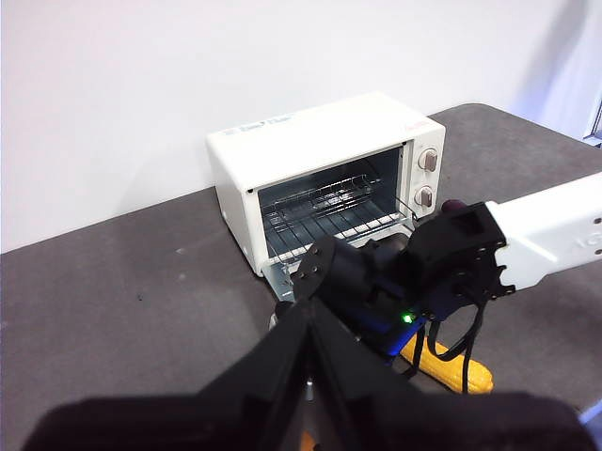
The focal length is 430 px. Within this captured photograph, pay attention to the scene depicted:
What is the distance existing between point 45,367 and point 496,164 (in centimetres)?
94.6

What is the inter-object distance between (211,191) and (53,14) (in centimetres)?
43.2

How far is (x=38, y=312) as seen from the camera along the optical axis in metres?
0.711

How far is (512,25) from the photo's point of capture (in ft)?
3.940

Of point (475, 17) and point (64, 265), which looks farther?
point (475, 17)

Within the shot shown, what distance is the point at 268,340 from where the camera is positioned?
100mm

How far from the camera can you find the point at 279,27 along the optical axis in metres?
0.883

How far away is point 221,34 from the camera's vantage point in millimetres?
834

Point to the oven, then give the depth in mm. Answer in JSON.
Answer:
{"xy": [310, 127], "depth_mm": 726}

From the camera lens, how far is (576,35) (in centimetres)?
136.5

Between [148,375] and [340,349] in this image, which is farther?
[148,375]

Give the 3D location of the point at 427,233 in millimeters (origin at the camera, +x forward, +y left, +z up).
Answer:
(383, -107, -7)

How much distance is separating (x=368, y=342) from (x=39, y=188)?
0.726 meters

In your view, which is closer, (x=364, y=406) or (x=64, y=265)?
(x=364, y=406)

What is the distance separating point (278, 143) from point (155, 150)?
33.7cm

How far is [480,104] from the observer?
1.239 m

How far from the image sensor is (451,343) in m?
0.611

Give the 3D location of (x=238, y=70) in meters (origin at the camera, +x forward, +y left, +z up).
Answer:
(0.887, 0.144, 0.322)
